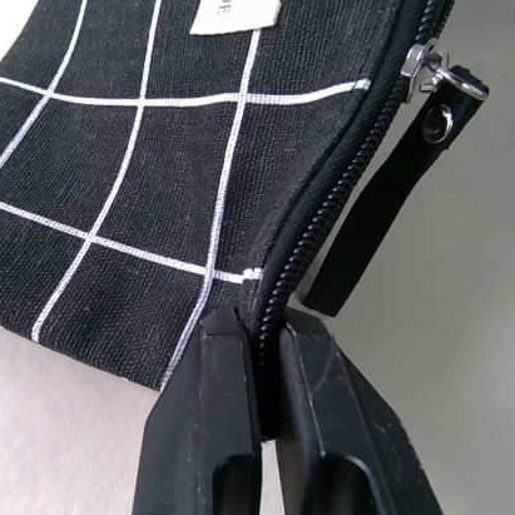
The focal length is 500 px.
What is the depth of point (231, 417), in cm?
6.4
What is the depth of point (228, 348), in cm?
7.5
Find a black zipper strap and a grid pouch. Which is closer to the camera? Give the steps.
Black zipper strap: pixel (449, 107), depth ≈ 9.2 cm
Grid pouch: pixel (143, 176), depth ≈ 14.0 cm
Compare the depths: 9.2 < 14.0
Closer to the camera: black zipper strap
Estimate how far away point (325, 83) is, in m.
0.11
